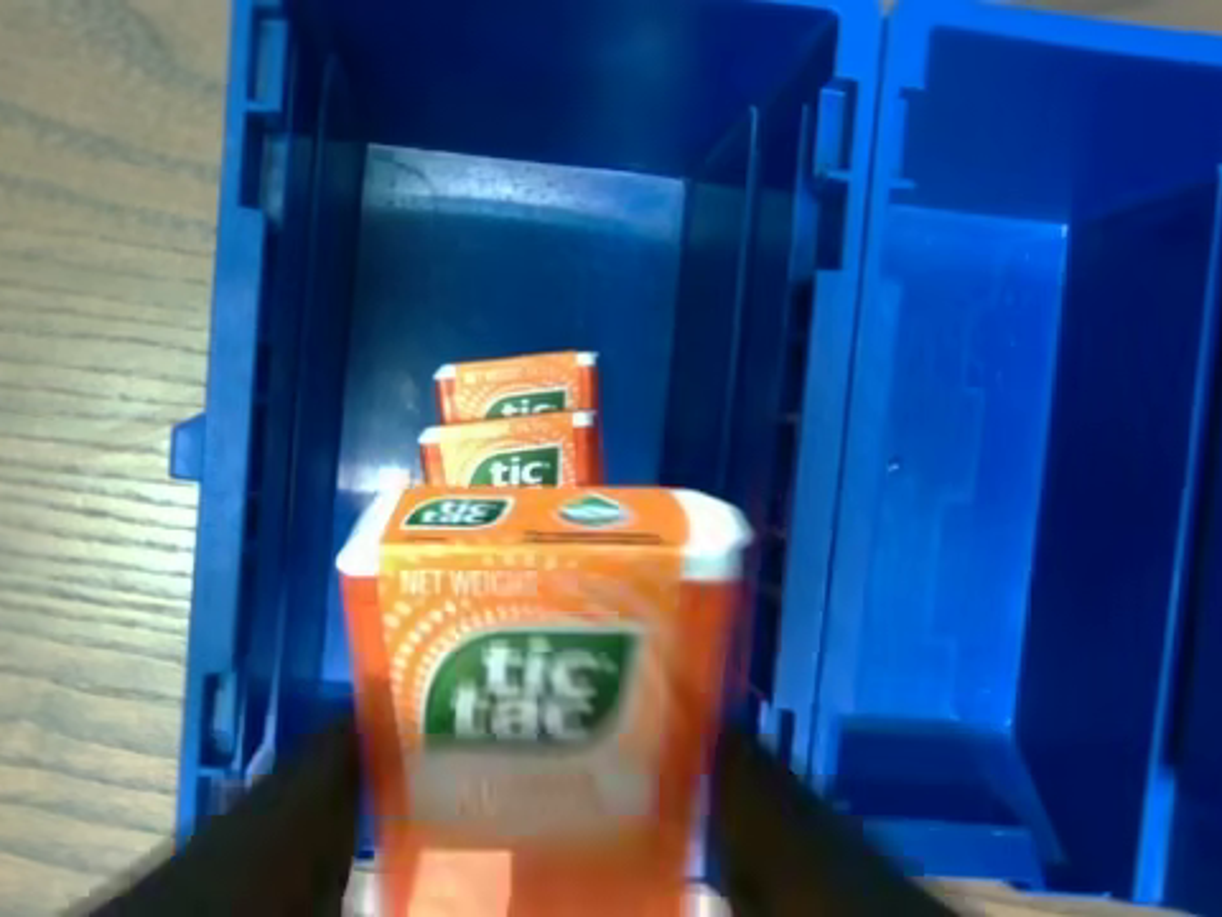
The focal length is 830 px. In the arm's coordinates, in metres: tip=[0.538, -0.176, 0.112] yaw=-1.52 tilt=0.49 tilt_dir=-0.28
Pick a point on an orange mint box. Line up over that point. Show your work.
Orange mint box: at (538, 668)
Where the gripper would land: (521, 766)
Offset right in the image ≈ 0.001 m
Offset up in the image ≈ 0.014 m
Image right, in the arm's axes = (cos(yaw), sin(yaw)) = (cos(-1.52), sin(-1.52)) = (0.051, -0.999)
Image up, in the arm's axes = (-sin(yaw), cos(yaw)) = (0.999, 0.051)
Move = offset right × image right + offset up × image up = 0.001 × (0.051, -0.999) + 0.014 × (0.999, 0.051) = (0.014, 0.000) m
New position = tip + move = (0.538, -0.176) + (0.014, 0.000) = (0.552, -0.176) m
Distance to move = √(0.014² + 0.000²) = 0.014 m
Already lined up (within 0.02 m)? 0.014 < 0.02, so yes
